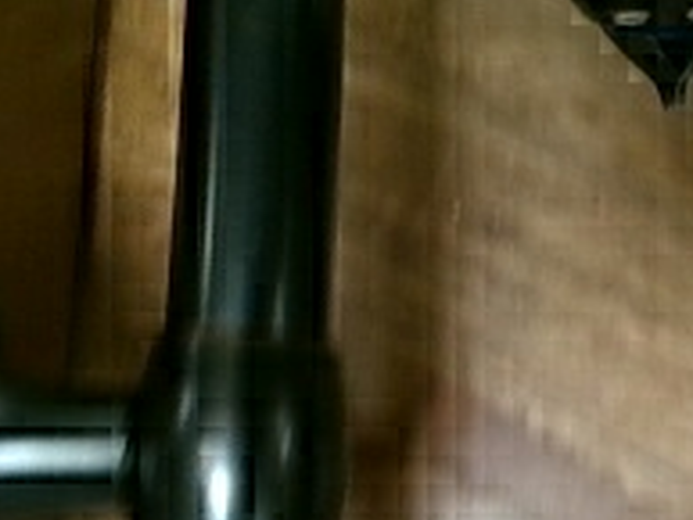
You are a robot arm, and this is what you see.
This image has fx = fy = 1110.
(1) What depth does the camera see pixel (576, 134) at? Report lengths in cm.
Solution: I'd say 20.5 cm.
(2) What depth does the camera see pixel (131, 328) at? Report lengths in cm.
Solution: I'd say 21.5 cm.
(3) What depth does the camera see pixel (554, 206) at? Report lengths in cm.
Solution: I'd say 20.3 cm.
